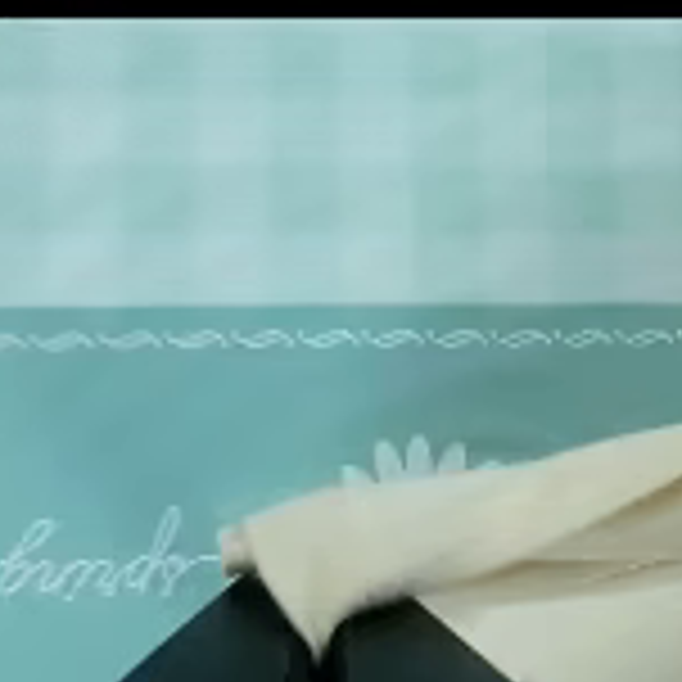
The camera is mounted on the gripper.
What is the depth value of point (x=557, y=295), in inches?
Answer:
22.7
If you measured straight from point (x=119, y=422) to point (x=557, y=295) with a ruler, what would you get, in inches?
Answer:
9.3
Based on this photo, what's the distance between point (x=566, y=205) and point (x=42, y=512), in inches?
Answer:
12.4
How far is point (x=6, y=65) located from point (x=214, y=309), in inches?
Answer:
6.5
Point (x=214, y=309) is how far from the camera, in inches?
Answer:
22.0
Tell me the distance from the viewpoint to point (x=6, y=65). Give it in inches.
Answer:
22.3
